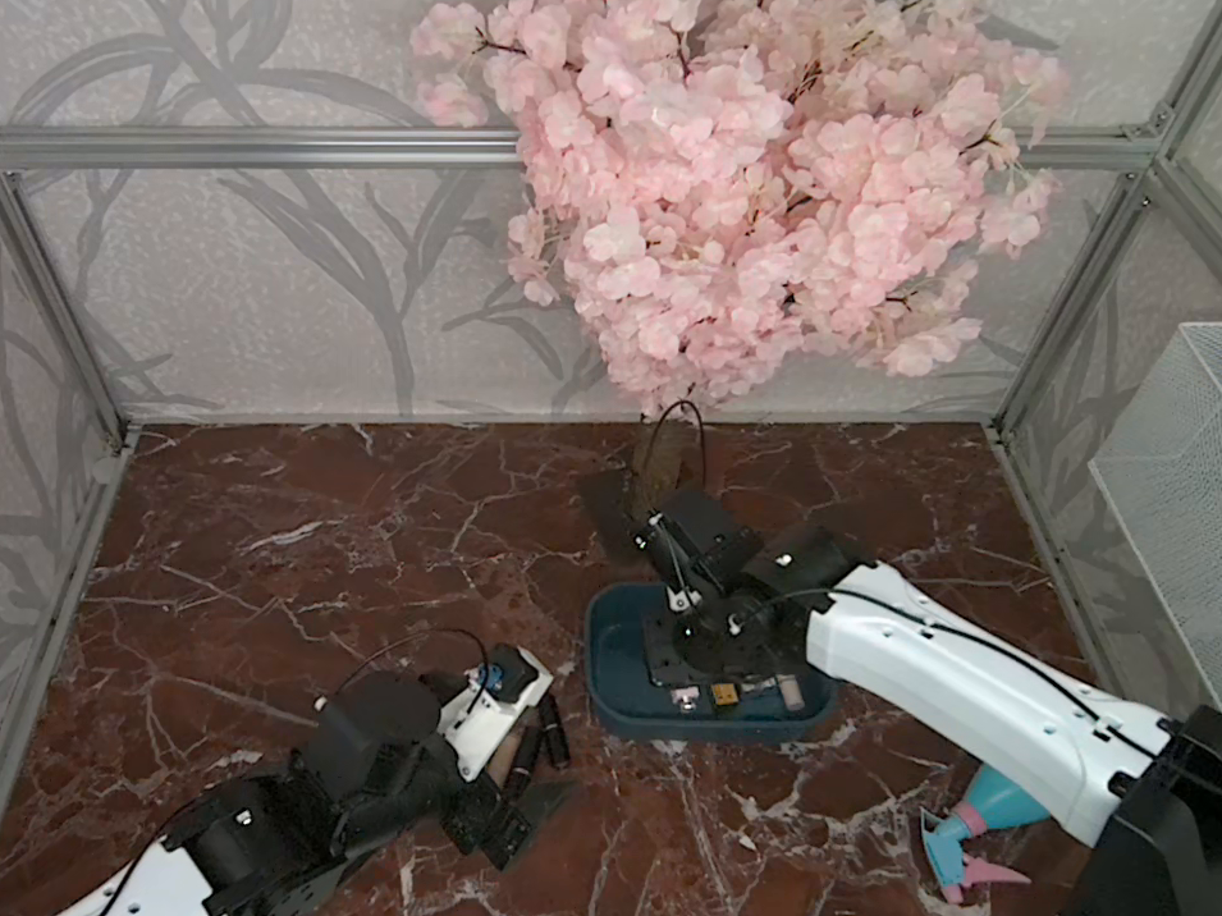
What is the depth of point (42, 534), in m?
1.114
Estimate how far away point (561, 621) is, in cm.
104.4
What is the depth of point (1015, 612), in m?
1.053
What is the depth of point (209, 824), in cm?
54.3
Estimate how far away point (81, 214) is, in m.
1.034
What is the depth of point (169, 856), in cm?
52.4
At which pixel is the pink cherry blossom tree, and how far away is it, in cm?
(746, 149), 61.0 cm
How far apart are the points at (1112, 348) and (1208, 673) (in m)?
0.456
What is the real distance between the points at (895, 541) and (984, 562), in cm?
10.1
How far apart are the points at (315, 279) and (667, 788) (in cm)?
69.3
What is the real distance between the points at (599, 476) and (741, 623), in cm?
60.9
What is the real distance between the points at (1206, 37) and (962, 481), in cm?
51.3
